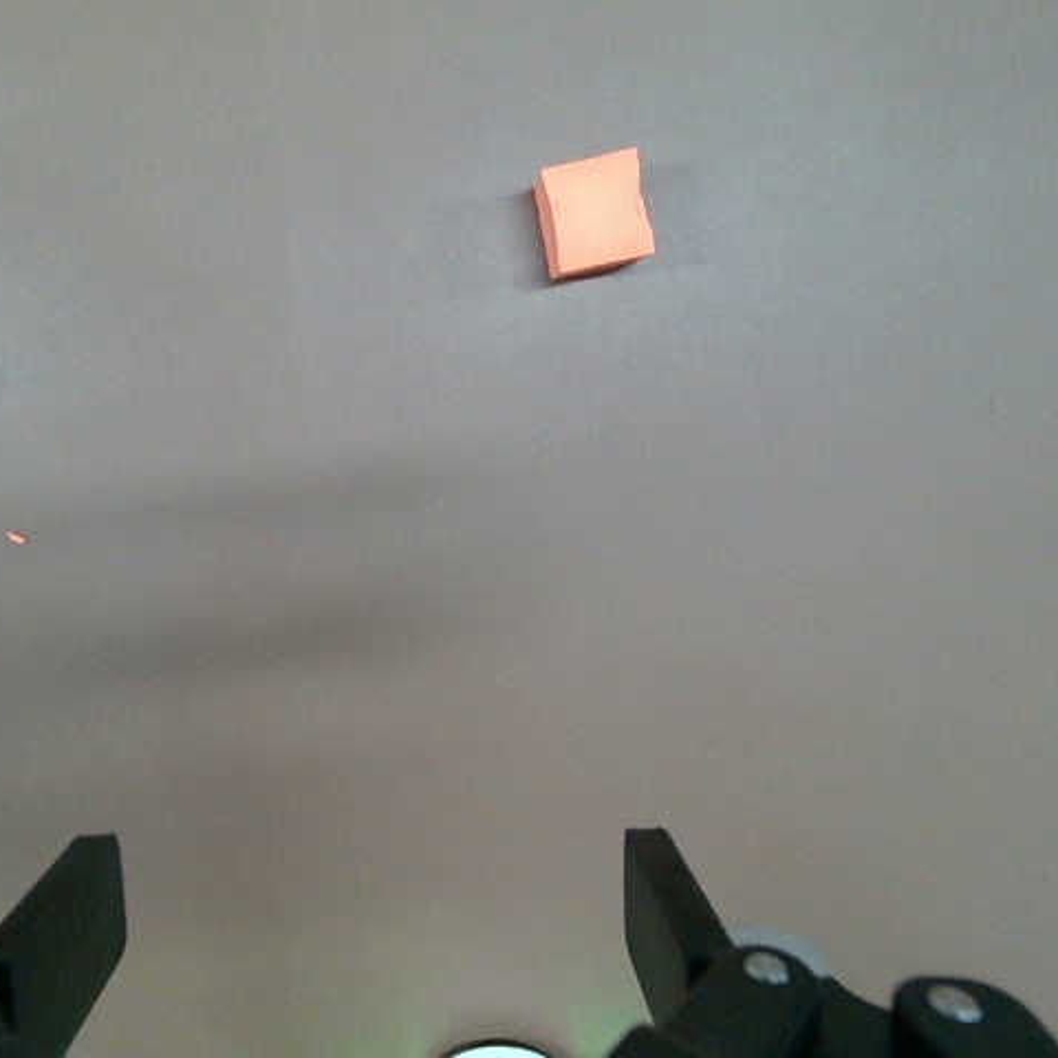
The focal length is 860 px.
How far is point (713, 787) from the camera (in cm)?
65.4
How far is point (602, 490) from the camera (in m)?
0.609
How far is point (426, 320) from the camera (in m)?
0.590
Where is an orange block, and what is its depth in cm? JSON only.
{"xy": [589, 199], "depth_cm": 52.9}
